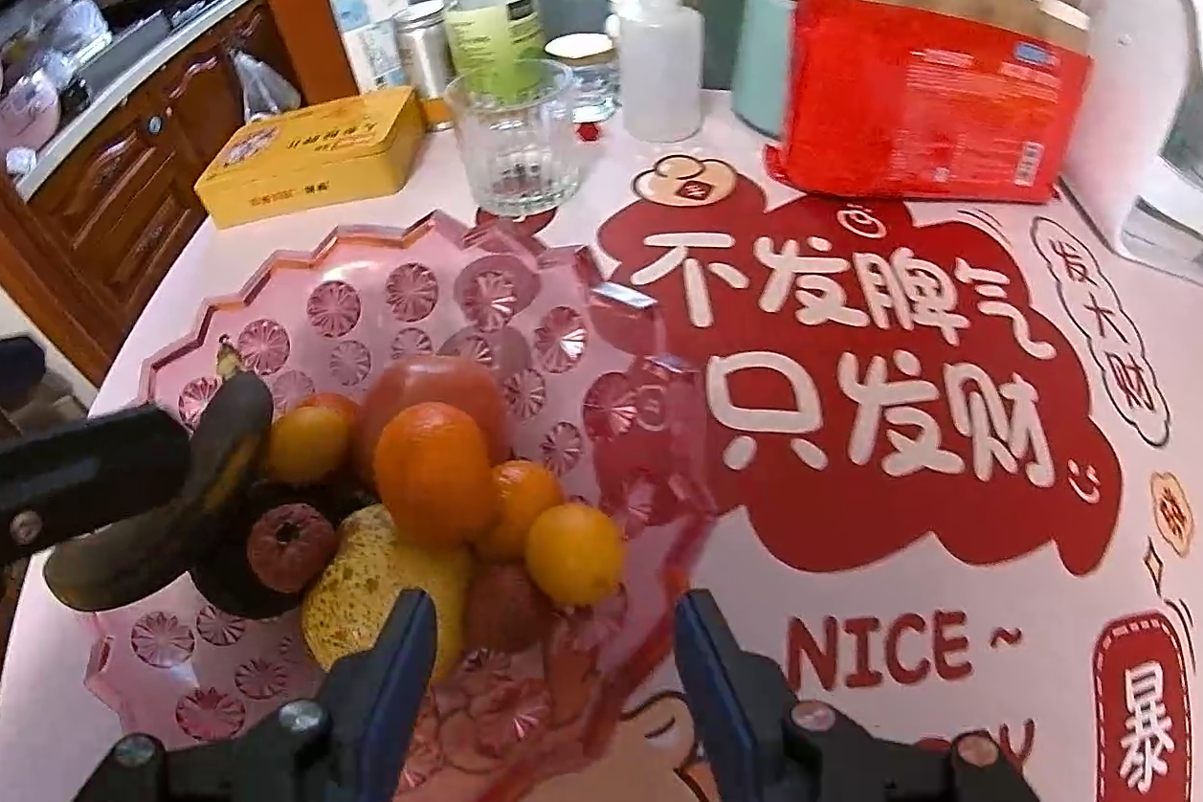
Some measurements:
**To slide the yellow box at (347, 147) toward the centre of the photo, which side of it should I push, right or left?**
Left.

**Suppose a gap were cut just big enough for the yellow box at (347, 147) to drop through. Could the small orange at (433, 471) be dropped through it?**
Yes.

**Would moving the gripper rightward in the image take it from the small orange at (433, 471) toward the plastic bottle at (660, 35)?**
Yes.

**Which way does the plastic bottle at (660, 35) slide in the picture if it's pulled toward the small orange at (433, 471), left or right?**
Left.

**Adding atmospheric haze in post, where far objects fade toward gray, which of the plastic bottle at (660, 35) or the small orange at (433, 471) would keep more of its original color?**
The small orange.

